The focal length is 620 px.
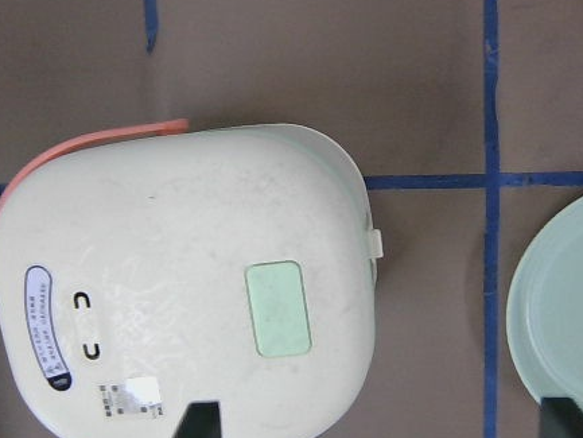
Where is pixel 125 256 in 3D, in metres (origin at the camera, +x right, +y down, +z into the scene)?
(-0.077, 0.017, 0.298)

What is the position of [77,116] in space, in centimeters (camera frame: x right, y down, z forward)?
(-16.3, -7.8, 48.5)

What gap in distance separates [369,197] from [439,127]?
0.236ft

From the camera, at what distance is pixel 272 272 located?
0.289m

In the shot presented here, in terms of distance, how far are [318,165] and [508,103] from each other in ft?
0.658

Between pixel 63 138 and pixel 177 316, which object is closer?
pixel 177 316

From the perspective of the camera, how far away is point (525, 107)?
0.424 meters

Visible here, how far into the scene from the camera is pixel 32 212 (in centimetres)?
30.5

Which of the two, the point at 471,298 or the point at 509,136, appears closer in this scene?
the point at 509,136

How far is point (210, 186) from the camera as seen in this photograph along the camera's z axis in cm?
28.7

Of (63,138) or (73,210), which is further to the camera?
(63,138)

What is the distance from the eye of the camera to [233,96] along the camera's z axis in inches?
18.09

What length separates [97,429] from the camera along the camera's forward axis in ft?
1.058

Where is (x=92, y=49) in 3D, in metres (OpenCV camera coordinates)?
(-0.149, -0.127, 0.472)

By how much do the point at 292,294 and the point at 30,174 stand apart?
14.4 centimetres

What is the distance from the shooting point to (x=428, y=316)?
46.9 cm

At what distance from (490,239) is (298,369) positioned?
0.214m

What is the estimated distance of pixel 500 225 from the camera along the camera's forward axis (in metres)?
0.445

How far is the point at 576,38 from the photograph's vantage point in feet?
1.341

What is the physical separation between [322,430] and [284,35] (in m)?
0.270

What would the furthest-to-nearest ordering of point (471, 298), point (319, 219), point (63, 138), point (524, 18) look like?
point (63, 138)
point (471, 298)
point (524, 18)
point (319, 219)

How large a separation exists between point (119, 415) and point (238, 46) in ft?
0.864

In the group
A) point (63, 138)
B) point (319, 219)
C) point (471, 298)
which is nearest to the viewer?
point (319, 219)
